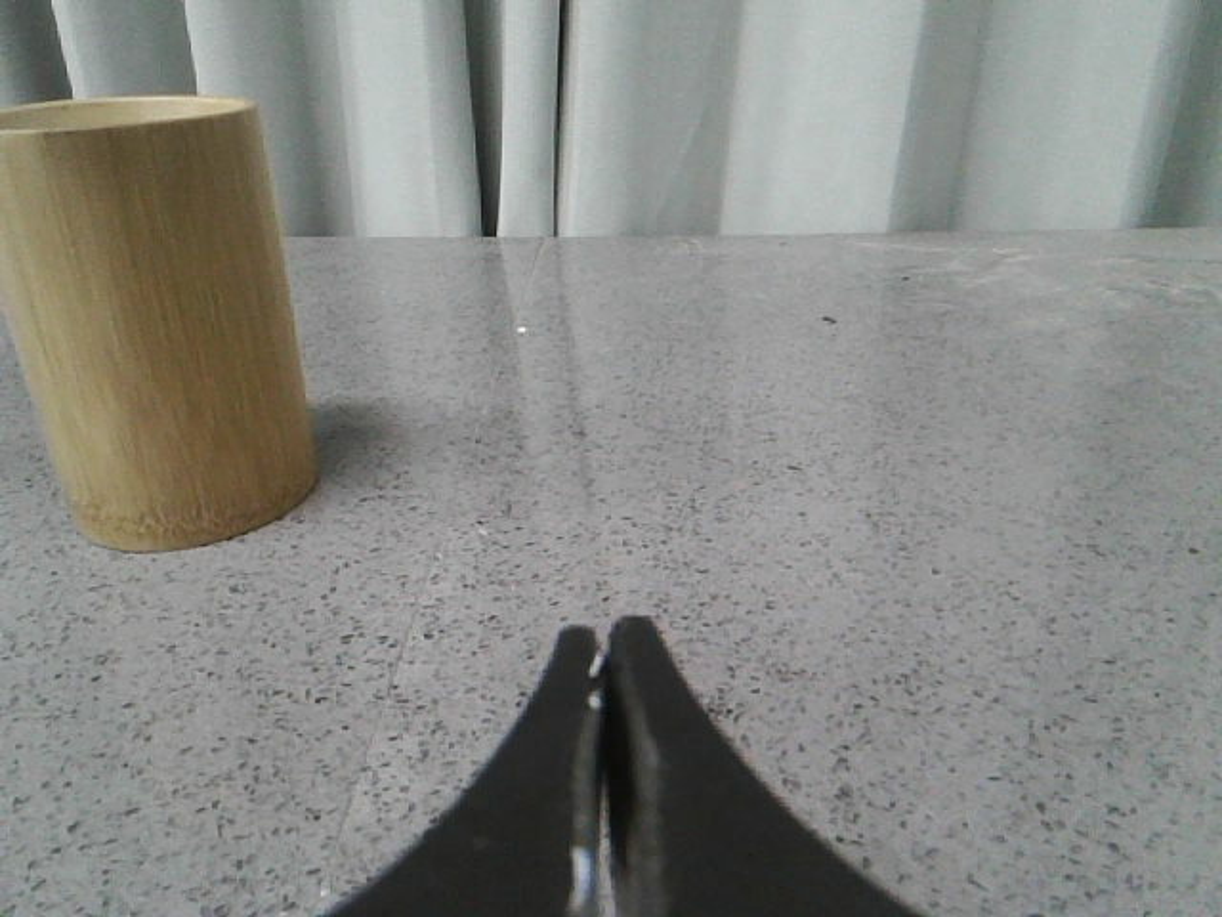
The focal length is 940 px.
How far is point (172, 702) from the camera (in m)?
0.235
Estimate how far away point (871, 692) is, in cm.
23.4
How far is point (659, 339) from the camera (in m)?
0.474
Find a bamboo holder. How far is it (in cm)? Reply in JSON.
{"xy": [151, 316], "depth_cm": 26.7}
